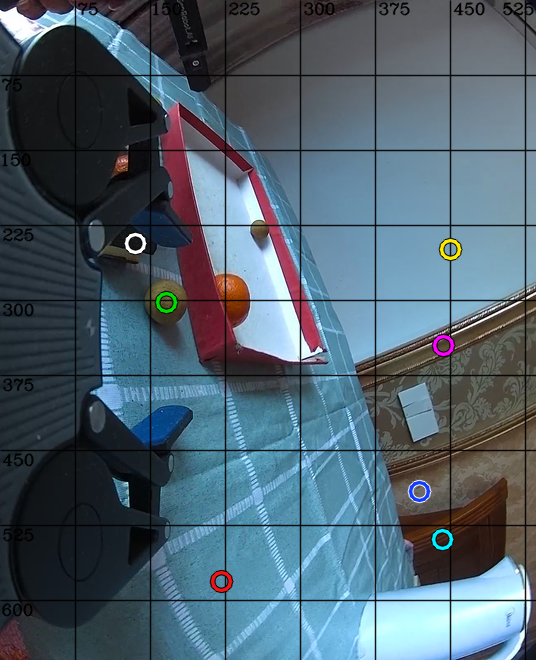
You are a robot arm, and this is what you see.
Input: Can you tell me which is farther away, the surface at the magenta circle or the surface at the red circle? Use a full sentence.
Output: Comparing the surface at the red circle and the surface at the magenta circle, the more distant object is the surface at the magenta circle.
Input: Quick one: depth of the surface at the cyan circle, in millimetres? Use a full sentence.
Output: The surface at the cyan circle sits 723 millimeters from the camera.
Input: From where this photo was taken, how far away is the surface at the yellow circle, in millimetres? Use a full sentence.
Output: Measured from the camera, the surface at the yellow circle is 773 millimeters away.
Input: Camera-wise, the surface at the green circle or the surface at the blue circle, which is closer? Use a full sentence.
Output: Looking at the surface at the green circle and the surface at the blue circle, what sits nearer the lens is the surface at the green circle.
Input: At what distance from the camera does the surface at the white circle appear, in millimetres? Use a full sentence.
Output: The surface at the white circle lies at roughly 168 millimeters from the camera.
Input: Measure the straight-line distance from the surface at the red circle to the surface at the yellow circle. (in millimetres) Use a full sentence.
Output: The actual distance between the surface at the red circle and the surface at the yellow circle is close to 946 millimeters.
